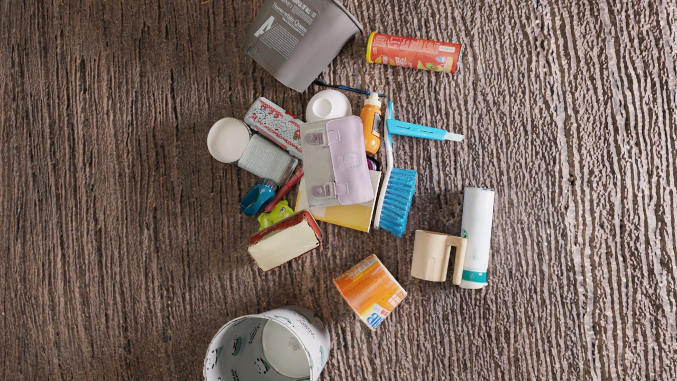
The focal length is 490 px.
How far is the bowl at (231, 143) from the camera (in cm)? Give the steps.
Edge pixels: (228, 117), (228, 163)
Real size across the view ≈ 11.8 cm
Size in pixels = 163 - 117 = 46 px
Distance from the camera = focal length * real size / size in pixels = 490 * 11.8 / 46 = 125.7 cm
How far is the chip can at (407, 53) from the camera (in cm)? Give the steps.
Edge pixels: (367, 47), (459, 59)
Real size across the view ≈ 21.7 cm
Size in pixels = sqrt((459 - 367)^2 + (59 - 47)^2) = 93 px
Distance from the camera = focal length * real size / size in pixels = 490 * 21.7 / 93 = 114.3 cm
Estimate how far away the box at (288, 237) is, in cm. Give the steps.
Edge pixels: (251, 257), (318, 225)
Real size across the view ≈ 17.7 cm
Size in pixels = sqrt((318 - 251)^2 + (257 - 225)^2) = 74 px
Distance from the camera = focal length * real size / size in pixels = 490 * 17.7 / 74 = 117.2 cm
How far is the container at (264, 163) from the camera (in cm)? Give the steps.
Edge pixels: (245, 148), (292, 173)
Real size across the view ≈ 13.0 cm
Size in pixels = sqrt((292 - 245)^2 + (173 - 148)^2) = 53 px
Distance from the camera = focal length * real size / size in pixels = 490 * 13.0 / 53 = 120.2 cm
